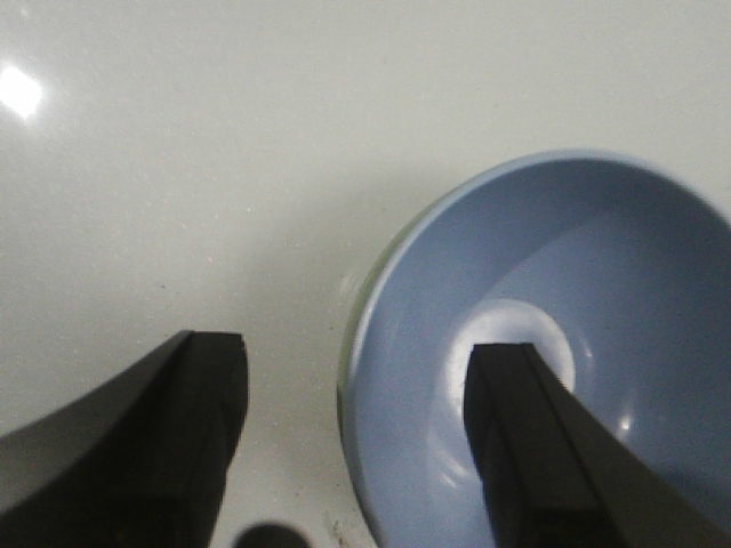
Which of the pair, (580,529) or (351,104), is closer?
(580,529)

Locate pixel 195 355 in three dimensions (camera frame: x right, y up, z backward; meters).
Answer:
(-0.032, -0.020, -0.104)

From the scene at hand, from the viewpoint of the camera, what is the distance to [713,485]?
170mm

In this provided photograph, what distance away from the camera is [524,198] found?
17.6 cm

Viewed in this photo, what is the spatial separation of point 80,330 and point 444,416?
0.133m

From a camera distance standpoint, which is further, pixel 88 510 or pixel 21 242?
pixel 21 242

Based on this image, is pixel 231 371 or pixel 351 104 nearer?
pixel 231 371

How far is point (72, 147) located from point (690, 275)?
215mm

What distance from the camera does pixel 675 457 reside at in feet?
0.597

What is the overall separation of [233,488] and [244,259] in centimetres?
8.3

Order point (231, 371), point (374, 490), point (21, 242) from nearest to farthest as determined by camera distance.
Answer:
point (231, 371) → point (374, 490) → point (21, 242)

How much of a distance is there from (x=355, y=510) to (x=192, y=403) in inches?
5.57

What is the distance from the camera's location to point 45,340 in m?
0.202

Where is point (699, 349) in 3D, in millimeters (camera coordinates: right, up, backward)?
(106, -32, -181)

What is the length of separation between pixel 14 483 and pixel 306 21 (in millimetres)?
190

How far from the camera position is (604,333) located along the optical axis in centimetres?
20.1

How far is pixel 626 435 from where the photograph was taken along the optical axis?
19.6cm

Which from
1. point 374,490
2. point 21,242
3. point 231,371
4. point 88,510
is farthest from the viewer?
point 21,242

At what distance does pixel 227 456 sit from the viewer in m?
0.099

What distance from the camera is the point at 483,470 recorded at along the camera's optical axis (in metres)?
0.098

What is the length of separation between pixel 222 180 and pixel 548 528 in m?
0.170

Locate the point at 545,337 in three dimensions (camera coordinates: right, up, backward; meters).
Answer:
(0.066, -0.033, -0.206)

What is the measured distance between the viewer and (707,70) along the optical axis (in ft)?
0.768
